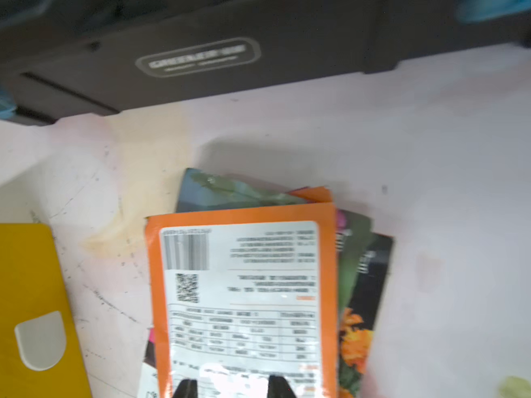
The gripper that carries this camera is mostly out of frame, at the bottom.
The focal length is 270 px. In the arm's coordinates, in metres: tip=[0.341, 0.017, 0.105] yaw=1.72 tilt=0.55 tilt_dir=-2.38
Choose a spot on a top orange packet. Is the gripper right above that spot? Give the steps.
Top orange packet: at (244, 294)
Where the gripper would land: (268, 330)
Offset right in the image: about -0.014 m
Offset up in the image: about 0.019 m
Image right, in the arm's axes = (cos(yaw), sin(yaw)) = (cos(1.72), sin(1.72)) = (-0.149, 0.989)
Image up, in the arm's axes = (-sin(yaw), cos(yaw)) = (-0.989, -0.149)
Move = offset right * image right + offset up * image up = -0.014 * (-0.149, 0.989) + 0.019 * (-0.989, -0.149) = (-0.017, -0.017) m
New position = tip + move = (0.341, 0.017) + (-0.017, -0.017) = (0.324, 0.000) m
Distance to move = sqrt((-0.017)^2 + (-0.017)^2) = 0.024 m
Lined up (within 0.02 m)? 0.024 >= 0.02, so no
